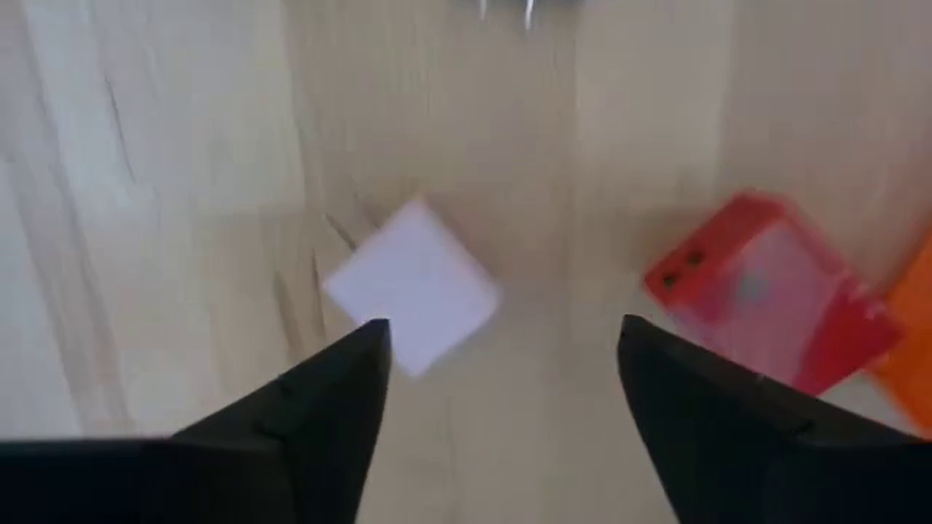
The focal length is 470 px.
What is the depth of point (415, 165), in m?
0.158
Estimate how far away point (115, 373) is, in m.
0.193
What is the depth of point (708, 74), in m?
0.142
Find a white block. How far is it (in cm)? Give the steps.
Pixel: (415, 284)
Edge pixels: (367, 238), (464, 339)
Span in pixels = sqrt((464 - 367)^2 + (339 - 238)^2) = 140 px
True span ≈ 4.5 cm
Distance = focal length * true span / span in pixels = 470 * 4.5 / 140 = 15.1 cm
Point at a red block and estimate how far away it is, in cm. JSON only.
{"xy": [757, 291], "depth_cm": 13.3}
